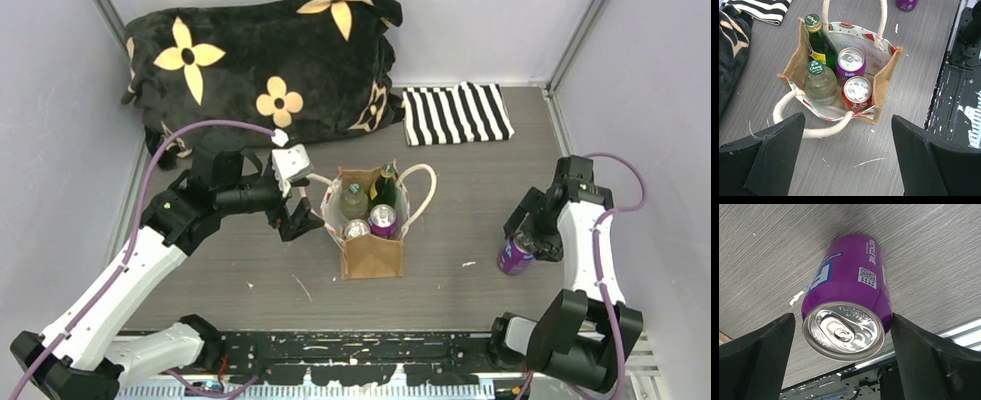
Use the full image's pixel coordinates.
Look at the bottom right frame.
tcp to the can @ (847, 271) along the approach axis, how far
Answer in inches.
0.5 in
